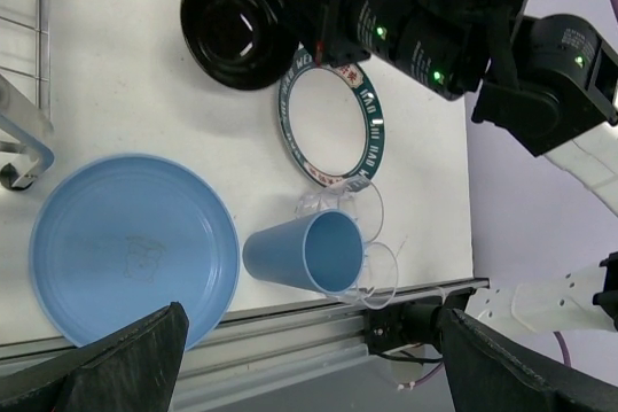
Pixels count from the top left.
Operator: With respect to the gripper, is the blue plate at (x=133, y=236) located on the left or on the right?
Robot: left
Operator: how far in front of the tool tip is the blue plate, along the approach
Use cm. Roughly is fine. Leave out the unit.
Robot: 22
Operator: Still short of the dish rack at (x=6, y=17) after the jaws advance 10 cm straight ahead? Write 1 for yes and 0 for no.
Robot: 1
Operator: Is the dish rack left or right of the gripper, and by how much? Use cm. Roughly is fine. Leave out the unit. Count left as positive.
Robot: +27
